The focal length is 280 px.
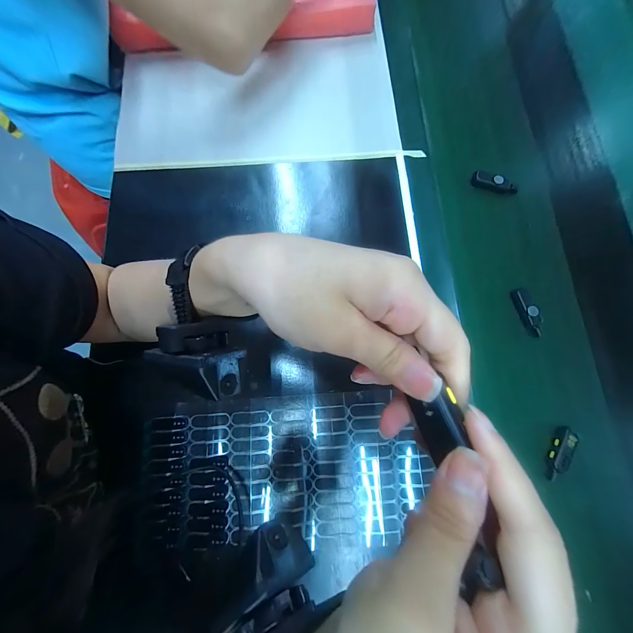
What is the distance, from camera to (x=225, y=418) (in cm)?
29.1

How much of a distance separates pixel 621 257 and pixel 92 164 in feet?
5.60

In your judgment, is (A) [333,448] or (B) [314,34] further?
(B) [314,34]

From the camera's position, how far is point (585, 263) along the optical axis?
122.3 cm

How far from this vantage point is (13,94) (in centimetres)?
38.9

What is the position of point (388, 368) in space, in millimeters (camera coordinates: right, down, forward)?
(30, 22, 119)

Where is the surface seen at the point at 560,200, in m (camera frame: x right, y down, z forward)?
(1.005, -0.476, 1.168)

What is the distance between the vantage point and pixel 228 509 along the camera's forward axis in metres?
0.27

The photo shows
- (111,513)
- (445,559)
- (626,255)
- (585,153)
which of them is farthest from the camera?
(626,255)

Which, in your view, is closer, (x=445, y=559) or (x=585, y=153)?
(x=445, y=559)

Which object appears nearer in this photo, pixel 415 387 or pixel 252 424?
pixel 415 387

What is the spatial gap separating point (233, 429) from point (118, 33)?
0.54m

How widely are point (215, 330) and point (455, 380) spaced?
128 millimetres

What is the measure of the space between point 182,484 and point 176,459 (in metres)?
0.02

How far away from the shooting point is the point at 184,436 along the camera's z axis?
285 millimetres

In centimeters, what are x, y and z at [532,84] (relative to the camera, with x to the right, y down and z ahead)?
(65.2, -70.1, 85.8)

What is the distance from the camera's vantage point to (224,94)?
0.39 m

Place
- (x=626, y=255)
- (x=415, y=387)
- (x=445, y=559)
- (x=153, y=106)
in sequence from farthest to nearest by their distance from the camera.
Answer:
(x=626, y=255) → (x=153, y=106) → (x=415, y=387) → (x=445, y=559)

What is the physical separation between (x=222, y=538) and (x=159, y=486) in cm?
7.6

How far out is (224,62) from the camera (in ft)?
1.08

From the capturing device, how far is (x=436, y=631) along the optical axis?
3.08 inches

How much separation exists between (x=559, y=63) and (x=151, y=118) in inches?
42.27

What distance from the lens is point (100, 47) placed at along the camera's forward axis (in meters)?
0.37
